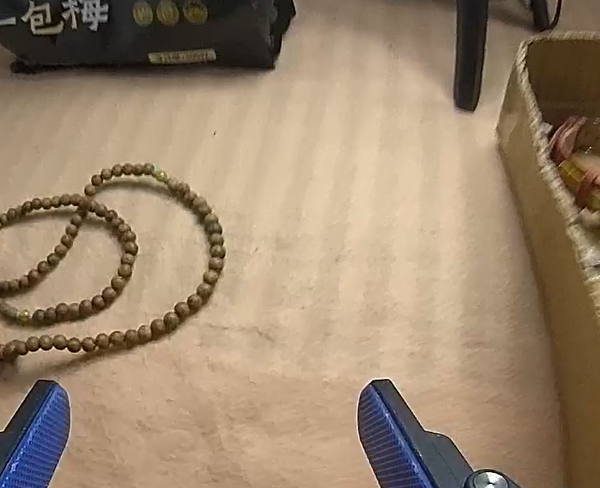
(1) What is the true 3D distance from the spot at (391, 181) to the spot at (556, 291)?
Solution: 98 millimeters
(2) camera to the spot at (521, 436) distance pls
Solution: 165 millimeters
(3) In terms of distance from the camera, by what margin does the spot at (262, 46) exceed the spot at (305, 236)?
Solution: 56 millimeters
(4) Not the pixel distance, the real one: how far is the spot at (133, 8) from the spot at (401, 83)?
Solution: 173 millimeters
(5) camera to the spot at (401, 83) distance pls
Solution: 277 millimeters
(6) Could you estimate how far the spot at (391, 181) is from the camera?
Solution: 237 millimeters
